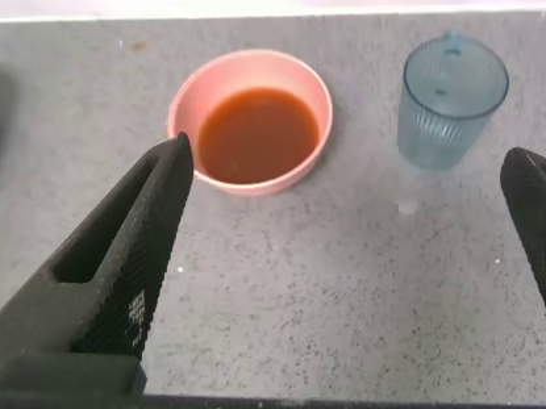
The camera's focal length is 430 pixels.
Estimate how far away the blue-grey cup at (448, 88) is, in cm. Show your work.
Physical span ~ 12.3 cm
Edge pixels: (402, 154), (480, 44)
Span in pixels = sqrt((480 - 402)**2 + (154 - 44)**2) = 135 px
Depth = focal length * physical span / span in pixels = 430 * 12.3 / 135 = 39.2 cm
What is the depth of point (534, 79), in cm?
47.2
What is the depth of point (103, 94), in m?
0.501
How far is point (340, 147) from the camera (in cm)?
44.9
